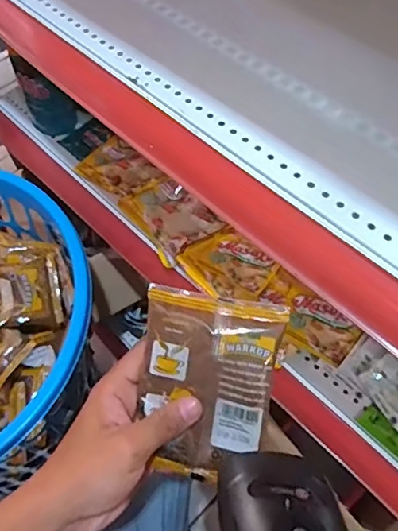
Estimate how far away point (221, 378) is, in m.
0.347
